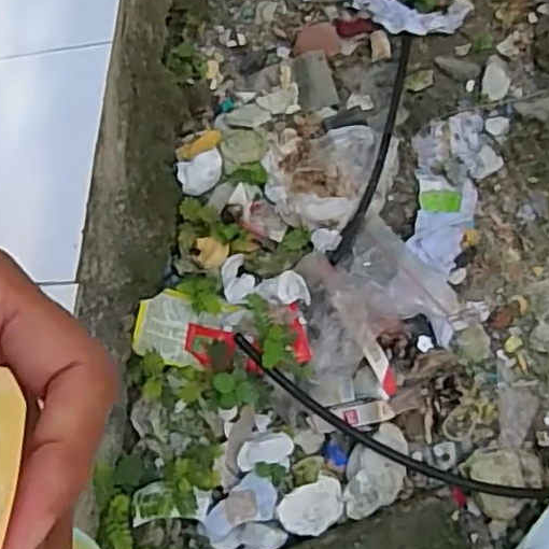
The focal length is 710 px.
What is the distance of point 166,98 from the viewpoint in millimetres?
634

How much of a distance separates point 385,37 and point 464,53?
8.1 cm

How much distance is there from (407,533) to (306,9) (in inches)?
19.28

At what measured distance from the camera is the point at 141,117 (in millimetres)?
597

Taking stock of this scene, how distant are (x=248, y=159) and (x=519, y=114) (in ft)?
0.878

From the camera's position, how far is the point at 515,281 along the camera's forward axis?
626 mm

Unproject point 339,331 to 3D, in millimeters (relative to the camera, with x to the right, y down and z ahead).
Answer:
(52, 44, 567)

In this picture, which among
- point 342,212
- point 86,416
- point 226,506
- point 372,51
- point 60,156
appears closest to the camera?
point 86,416

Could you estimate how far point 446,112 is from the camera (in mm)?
680

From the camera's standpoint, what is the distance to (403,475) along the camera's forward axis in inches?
21.86

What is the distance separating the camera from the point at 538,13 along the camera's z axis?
701mm

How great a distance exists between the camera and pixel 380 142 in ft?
2.114

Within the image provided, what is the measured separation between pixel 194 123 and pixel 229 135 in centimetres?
3.7

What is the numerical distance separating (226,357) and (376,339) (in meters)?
0.120

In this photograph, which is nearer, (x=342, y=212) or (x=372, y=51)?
(x=342, y=212)

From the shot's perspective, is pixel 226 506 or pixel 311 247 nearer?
pixel 226 506

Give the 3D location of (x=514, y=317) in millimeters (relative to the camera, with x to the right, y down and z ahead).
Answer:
(208, 36, 614)

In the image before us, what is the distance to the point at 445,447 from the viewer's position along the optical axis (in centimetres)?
57.5

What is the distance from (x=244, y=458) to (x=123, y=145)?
0.264 m

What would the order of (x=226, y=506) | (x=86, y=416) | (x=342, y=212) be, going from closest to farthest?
1. (x=86, y=416)
2. (x=226, y=506)
3. (x=342, y=212)

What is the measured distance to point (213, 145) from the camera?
64.7 centimetres

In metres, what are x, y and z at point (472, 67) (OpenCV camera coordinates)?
(0.196, -0.206, 0.686)

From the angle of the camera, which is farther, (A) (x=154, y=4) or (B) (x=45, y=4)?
(A) (x=154, y=4)
